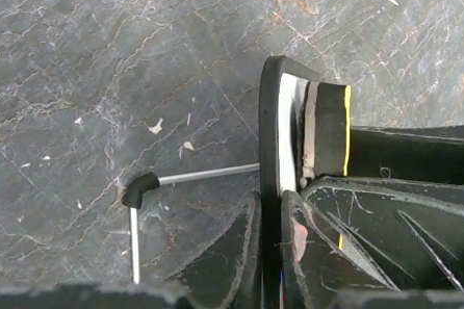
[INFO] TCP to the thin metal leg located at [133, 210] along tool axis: 63 millimetres
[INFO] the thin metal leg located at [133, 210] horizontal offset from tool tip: left: 85 millimetres
